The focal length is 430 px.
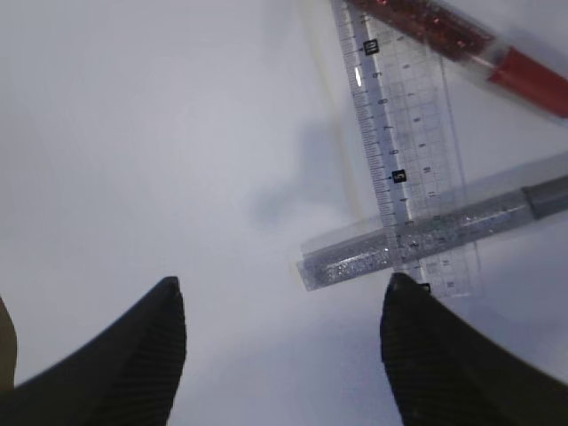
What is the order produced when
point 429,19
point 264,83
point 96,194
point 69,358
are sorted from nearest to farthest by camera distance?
point 69,358 → point 429,19 → point 264,83 → point 96,194

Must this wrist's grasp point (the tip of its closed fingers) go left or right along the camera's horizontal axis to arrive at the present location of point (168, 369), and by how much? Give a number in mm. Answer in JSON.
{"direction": "left", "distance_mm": 27}

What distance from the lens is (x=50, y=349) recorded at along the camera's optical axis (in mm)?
245

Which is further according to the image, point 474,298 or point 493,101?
point 474,298

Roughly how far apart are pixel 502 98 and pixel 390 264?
0.261ft

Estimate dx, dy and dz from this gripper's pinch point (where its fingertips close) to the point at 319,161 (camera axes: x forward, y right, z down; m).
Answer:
(0.068, 0.016, -0.040)

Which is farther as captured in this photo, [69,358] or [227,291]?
[227,291]

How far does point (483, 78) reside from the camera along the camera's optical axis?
6.66 inches

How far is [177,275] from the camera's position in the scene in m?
0.22

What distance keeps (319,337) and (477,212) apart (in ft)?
0.32

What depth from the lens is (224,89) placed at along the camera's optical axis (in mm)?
186

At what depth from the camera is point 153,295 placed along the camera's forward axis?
104 millimetres

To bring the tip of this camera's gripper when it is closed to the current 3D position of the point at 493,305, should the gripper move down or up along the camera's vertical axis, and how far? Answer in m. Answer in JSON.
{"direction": "down", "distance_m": 0.023}

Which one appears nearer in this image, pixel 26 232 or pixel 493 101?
pixel 493 101

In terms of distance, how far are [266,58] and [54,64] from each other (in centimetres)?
9.5

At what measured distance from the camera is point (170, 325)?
10.4 centimetres

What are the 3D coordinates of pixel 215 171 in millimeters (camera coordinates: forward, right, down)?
(198, -32, -11)

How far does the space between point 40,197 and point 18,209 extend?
15 mm

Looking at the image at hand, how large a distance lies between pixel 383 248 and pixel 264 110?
0.255 ft

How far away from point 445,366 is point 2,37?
0.22m

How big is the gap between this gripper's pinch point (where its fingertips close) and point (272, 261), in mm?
86

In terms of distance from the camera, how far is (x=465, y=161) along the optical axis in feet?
0.59

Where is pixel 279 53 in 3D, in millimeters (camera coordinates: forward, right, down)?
(178, -3, -58)

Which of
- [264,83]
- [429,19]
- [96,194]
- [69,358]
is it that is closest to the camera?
[69,358]

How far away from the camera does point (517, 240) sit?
0.19m

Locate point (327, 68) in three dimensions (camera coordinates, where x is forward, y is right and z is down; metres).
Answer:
(0.177, 0.017, -0.052)

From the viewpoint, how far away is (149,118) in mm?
195
